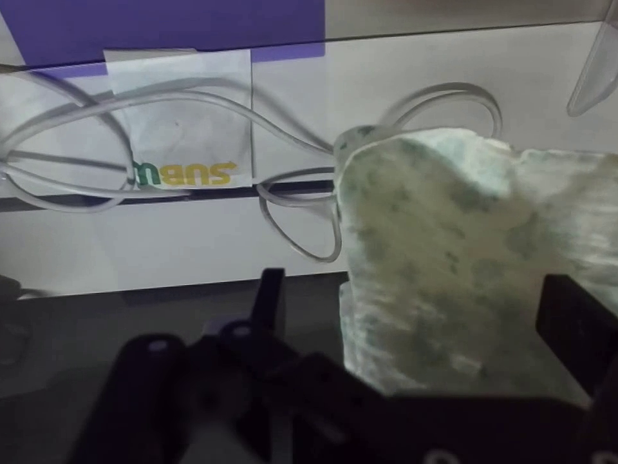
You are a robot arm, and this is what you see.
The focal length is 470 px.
(1) Distance of the surface at (415, 41) from the lens? Reply in plain English.
Solution: Looks like 44.4 cm.
(2) Of the surface at (187, 59) and the surface at (301, 439), which one is farther from the camera? Reply in plain English.
Solution: The surface at (187, 59) is deeper.
(3) From where this photo was taken, how far away is the surface at (53, 309)? Reply in plain English.
Solution: Its depth is about 64.1 cm.
(4) How far away from the viewer does the surface at (283, 229) sit? Reply in plain English.
Solution: Its depth is about 59.7 cm.
(5) So is the surface at (44, 408) further from the camera than 30 cm, would you say?
Solution: yes
(6) Estimate how far from the lens the surface at (11, 329) is. Reply in plain English.
Solution: The camera is 62.7 cm from the surface at (11, 329).
(7) I'd like to know the distance between the surface at (283, 229) and the surface at (301, 439). Reply in plain English.
Solution: Around 49.8 cm, point to point.
